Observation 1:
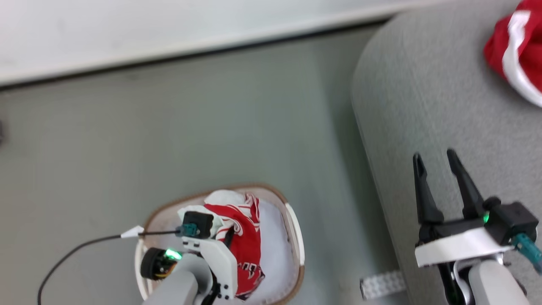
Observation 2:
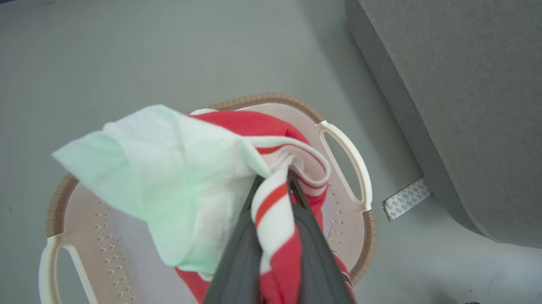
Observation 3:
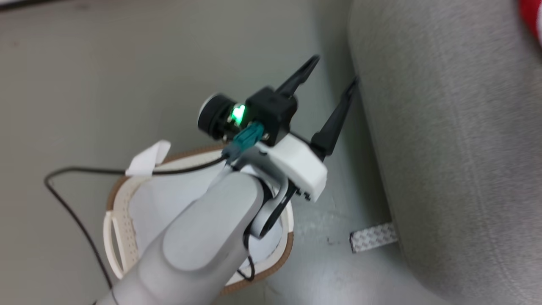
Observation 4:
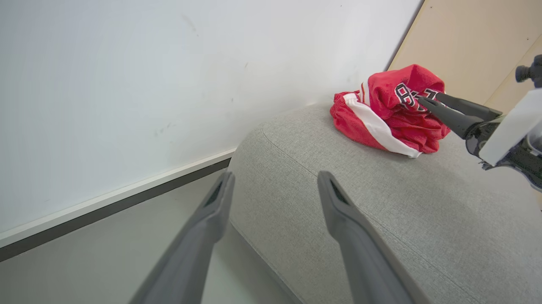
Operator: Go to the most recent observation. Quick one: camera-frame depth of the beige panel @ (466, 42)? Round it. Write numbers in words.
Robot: ninety-two centimetres
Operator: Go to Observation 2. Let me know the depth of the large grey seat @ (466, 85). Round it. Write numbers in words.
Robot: twenty-six centimetres
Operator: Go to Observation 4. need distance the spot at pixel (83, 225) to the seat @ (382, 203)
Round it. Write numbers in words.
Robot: sixty-two centimetres
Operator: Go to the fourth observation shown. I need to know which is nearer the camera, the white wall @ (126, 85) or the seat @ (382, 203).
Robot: the seat
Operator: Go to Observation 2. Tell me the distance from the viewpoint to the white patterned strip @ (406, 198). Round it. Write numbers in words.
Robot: forty-three centimetres
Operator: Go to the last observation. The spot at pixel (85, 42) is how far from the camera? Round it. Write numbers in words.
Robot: thirty centimetres
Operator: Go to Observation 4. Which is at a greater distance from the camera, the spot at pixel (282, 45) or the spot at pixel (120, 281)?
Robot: the spot at pixel (282, 45)
